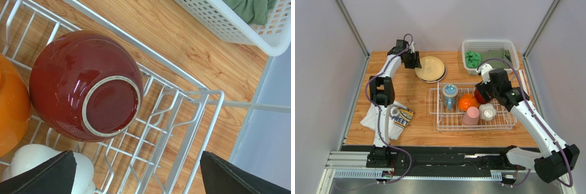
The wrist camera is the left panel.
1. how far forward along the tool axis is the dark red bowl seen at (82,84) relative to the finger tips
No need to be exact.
approx. 3 inches
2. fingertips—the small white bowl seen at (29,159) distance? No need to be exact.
approx. 5 inches
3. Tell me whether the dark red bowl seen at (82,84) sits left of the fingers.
yes
